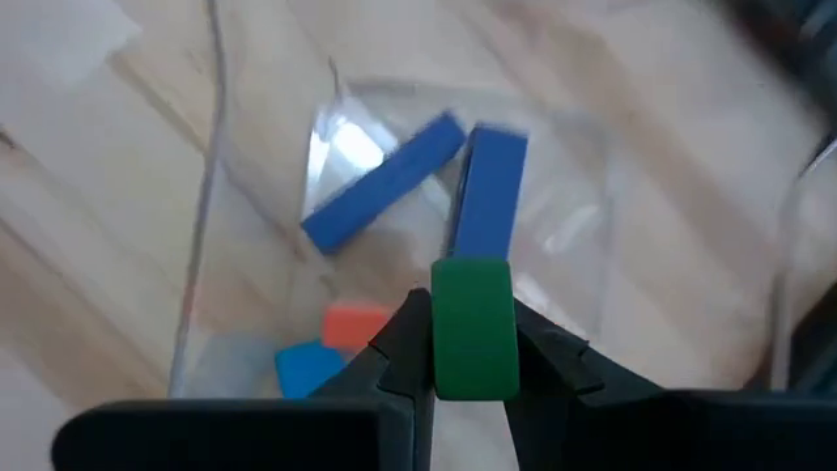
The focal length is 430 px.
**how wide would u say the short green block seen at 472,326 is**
The true width of the short green block seen at 472,326 is 1.5 centimeters.

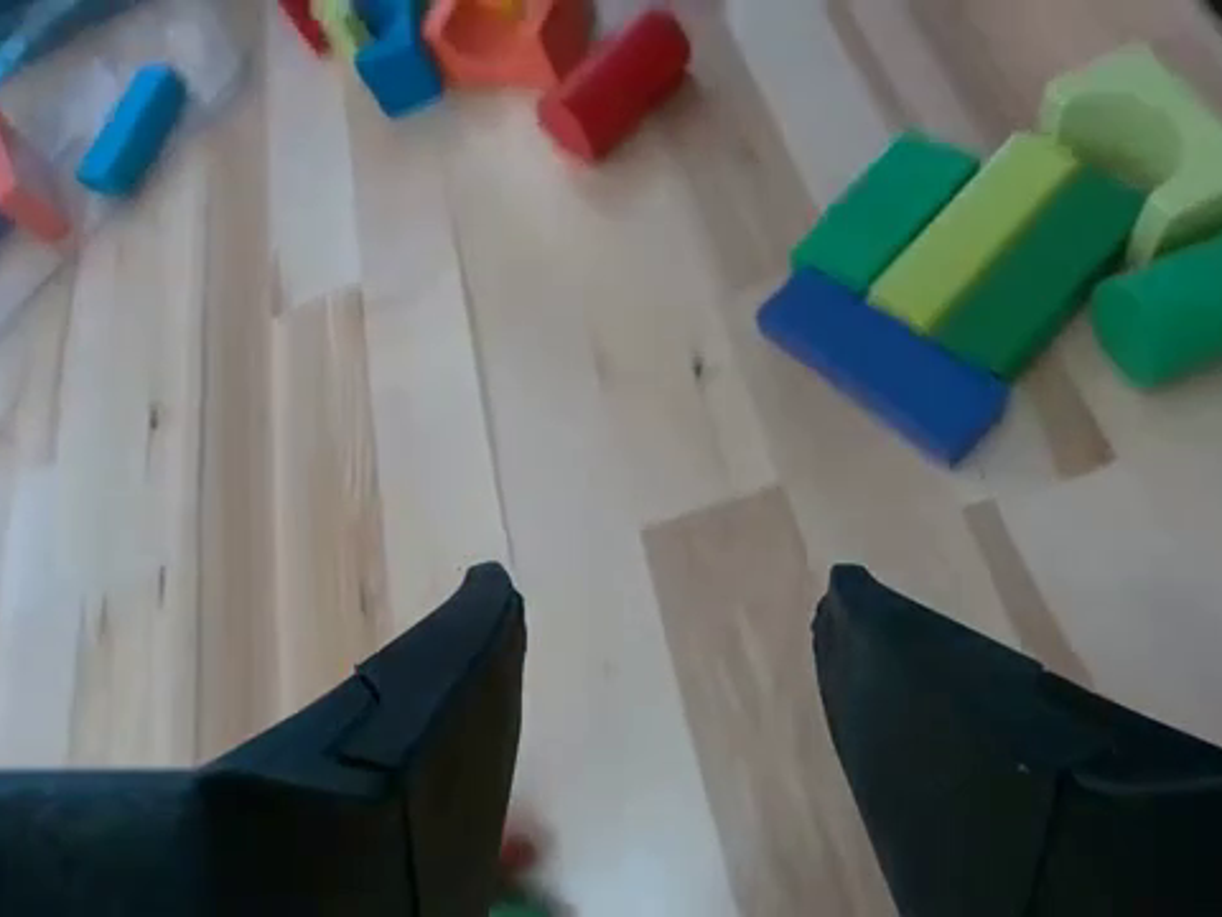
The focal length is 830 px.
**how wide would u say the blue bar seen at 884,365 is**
The true width of the blue bar seen at 884,365 is 2.6 centimeters.

